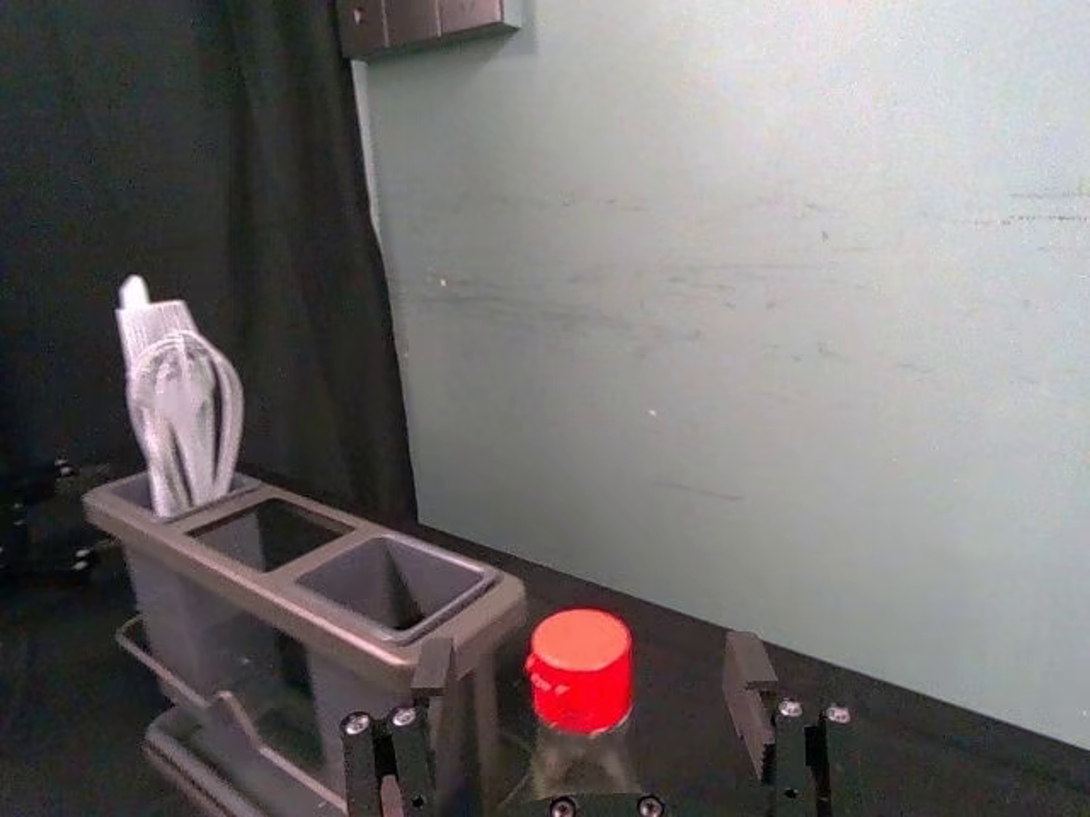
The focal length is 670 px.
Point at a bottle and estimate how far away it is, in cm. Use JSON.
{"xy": [581, 647], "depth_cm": 19.3}
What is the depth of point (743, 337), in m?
0.72
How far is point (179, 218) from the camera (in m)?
0.84
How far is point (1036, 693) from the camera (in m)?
0.65
